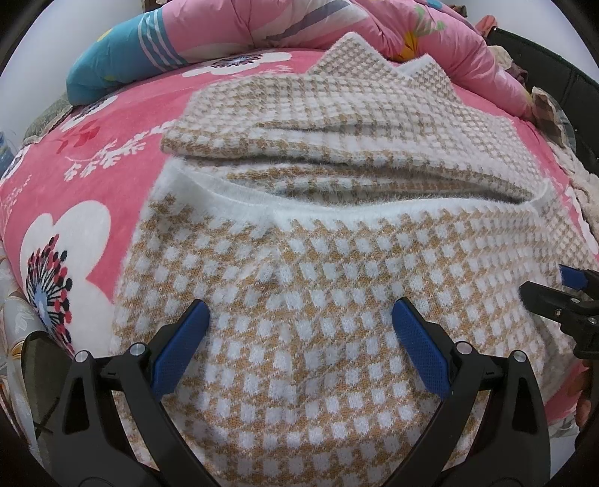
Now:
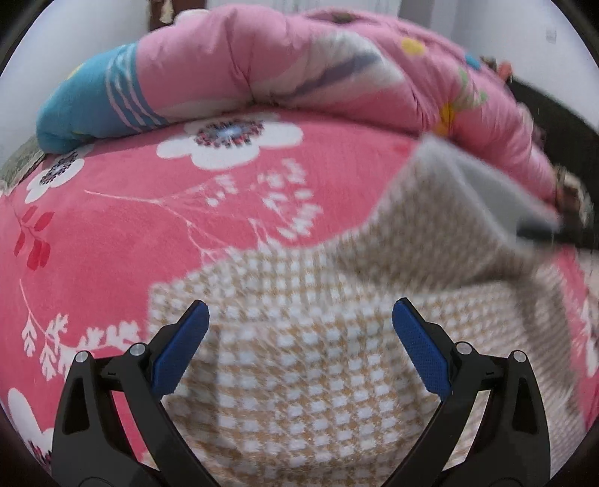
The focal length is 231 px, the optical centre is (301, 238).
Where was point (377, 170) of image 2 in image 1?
hidden
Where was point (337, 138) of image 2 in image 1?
[318, 56]
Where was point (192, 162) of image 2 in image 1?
[212, 73]
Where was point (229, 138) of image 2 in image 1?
[237, 62]
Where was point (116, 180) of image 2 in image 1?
[153, 90]
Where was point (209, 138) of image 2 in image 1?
[222, 64]
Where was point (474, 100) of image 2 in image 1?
[431, 28]
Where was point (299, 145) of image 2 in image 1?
[288, 59]
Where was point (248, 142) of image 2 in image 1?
[251, 62]
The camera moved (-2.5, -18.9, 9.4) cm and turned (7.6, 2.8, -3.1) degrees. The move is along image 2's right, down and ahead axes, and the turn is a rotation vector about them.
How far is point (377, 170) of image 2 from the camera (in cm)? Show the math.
In image 1: hidden, so can't triangulate
Depth ~ 32.0 cm
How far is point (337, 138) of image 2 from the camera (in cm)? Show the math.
In image 1: (318, 56)
Lens distortion: too large to triangulate
Depth ~ 37.6 cm
